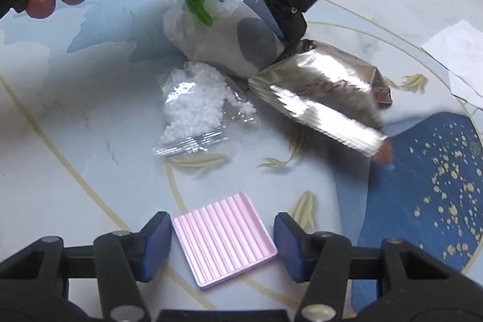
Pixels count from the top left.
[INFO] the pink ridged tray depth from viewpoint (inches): 6.0
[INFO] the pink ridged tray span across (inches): 1.6
